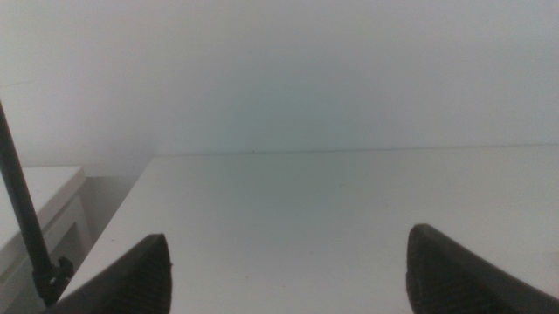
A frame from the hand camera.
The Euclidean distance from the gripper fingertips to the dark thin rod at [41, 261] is 44.8 cm.
